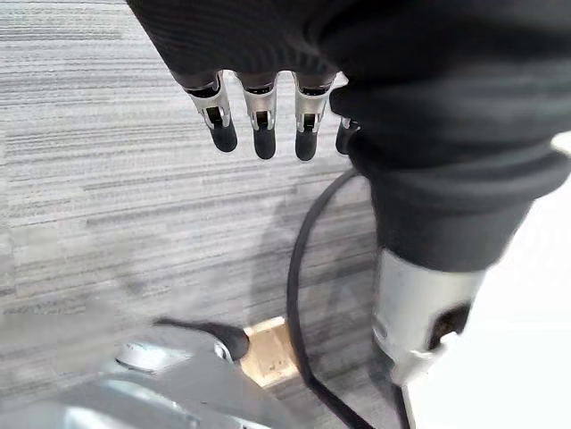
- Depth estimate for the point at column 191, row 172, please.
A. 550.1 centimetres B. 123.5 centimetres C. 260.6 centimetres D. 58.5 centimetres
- D
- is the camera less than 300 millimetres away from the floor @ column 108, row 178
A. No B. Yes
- A
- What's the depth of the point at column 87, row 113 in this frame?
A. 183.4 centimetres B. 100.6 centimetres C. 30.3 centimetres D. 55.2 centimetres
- D
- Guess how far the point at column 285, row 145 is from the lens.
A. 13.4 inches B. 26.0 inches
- B
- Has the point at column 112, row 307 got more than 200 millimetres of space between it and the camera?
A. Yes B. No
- A
